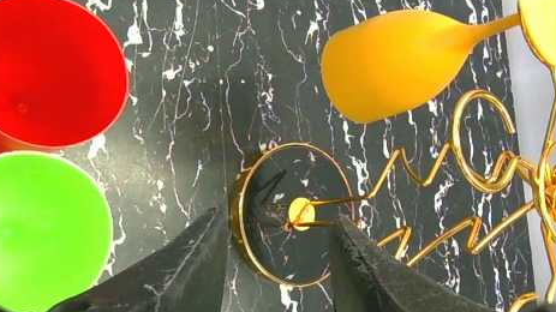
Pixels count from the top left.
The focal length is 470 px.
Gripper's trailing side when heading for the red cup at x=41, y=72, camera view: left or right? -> right
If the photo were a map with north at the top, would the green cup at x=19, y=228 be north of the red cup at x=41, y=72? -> no
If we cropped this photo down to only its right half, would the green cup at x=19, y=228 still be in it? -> no
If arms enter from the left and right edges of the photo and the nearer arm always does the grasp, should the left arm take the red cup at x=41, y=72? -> yes
